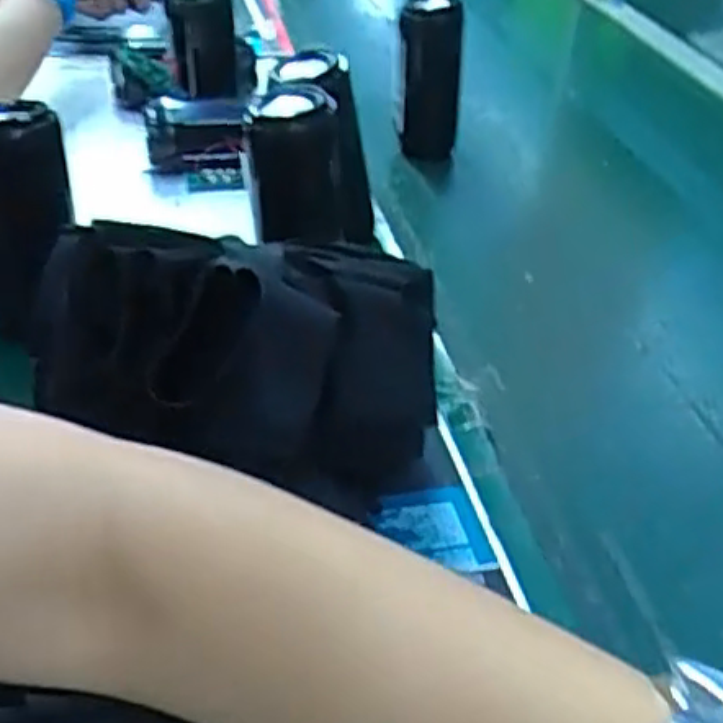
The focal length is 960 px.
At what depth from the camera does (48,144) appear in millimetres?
556

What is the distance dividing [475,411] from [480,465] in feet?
0.181

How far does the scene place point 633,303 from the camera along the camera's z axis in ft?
3.105

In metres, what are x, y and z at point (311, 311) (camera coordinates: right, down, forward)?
(-0.021, -0.021, 0.411)

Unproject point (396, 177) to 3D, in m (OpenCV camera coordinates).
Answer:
(0.032, -0.168, 0.879)

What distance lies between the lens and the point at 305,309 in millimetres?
409

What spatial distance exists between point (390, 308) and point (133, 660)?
0.198 meters

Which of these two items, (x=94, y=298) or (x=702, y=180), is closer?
(x=94, y=298)

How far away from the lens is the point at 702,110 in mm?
1040

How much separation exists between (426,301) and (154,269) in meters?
0.118

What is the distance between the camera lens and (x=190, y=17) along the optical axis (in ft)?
2.728

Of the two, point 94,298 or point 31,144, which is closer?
point 94,298

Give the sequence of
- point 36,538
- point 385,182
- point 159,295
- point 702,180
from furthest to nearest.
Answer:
point 702,180
point 385,182
point 159,295
point 36,538

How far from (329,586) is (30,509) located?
0.263 ft

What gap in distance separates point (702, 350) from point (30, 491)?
0.809 meters

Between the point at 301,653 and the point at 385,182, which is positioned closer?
the point at 301,653

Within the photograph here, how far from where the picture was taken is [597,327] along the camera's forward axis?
943mm

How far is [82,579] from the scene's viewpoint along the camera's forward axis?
0.254 meters

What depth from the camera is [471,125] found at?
91.4cm

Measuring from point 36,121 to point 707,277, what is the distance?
0.650 meters

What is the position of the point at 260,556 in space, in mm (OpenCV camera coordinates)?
(-27, 52, 256)

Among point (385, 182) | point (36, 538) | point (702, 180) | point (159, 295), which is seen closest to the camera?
point (36, 538)

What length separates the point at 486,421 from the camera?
59.1 centimetres
